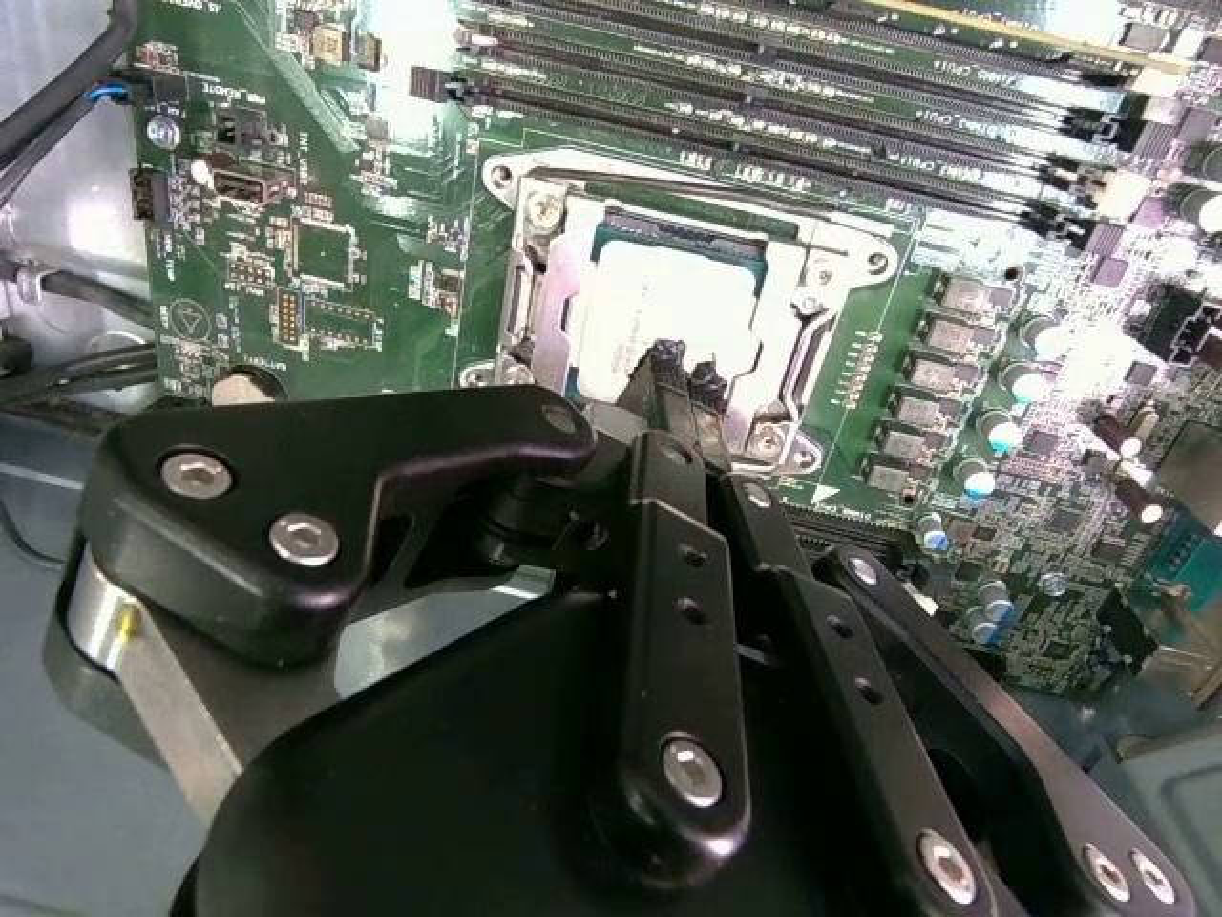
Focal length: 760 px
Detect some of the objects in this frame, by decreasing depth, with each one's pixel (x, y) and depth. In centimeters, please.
black cable: [117, 379], 23.7 cm
black cable: [44, 383], 23.6 cm
black cable: [134, 310], 22.9 cm
black memory slot: [816, 533], 22.2 cm
green motherboard: [948, 274], 18.2 cm
metal CPU socket bracket: [562, 201], 18.1 cm
black memory slot: [850, 174], 17.4 cm
black memory slot: [860, 125], 16.9 cm
black cable: [73, 92], 16.0 cm

